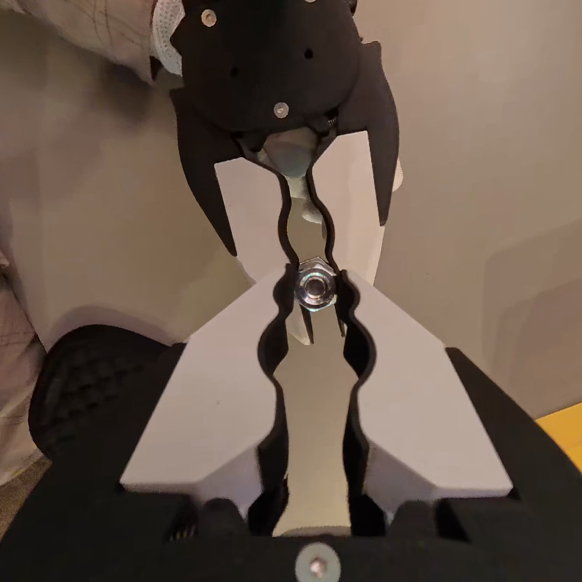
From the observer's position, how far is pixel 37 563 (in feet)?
0.18

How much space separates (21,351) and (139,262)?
108 mm

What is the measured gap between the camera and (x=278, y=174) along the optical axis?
0.547ft

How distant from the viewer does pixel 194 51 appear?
0.16 meters

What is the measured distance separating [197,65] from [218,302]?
6.90 inches

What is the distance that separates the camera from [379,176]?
0.535 ft

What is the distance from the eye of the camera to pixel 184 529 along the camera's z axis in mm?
60

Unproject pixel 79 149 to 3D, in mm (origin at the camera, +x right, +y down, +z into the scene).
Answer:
(-152, -102, 294)

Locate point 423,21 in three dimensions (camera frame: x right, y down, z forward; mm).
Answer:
(93, -185, 264)

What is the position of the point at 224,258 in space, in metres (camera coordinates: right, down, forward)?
(-0.050, -0.024, 0.297)

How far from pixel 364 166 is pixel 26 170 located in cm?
26.6

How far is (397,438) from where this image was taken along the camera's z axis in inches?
2.71

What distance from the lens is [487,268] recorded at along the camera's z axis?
0.925 ft

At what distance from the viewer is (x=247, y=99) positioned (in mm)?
159

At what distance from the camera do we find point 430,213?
280 mm
